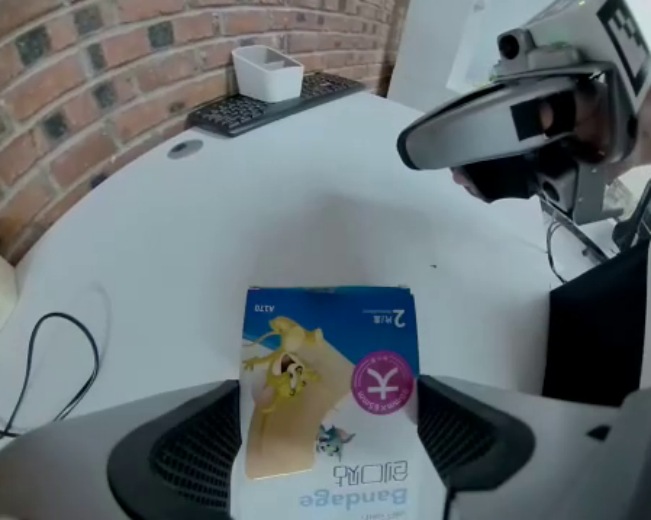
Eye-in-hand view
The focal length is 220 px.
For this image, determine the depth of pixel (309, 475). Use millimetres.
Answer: Around 64 mm.
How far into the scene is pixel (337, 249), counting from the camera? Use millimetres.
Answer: Estimated at 203 mm.
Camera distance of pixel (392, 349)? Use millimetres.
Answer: Looks like 85 mm.
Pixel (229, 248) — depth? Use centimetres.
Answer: It's about 19.5 cm away.
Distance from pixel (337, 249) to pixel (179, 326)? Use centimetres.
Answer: I get 15.1 cm.
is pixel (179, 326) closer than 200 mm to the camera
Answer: yes
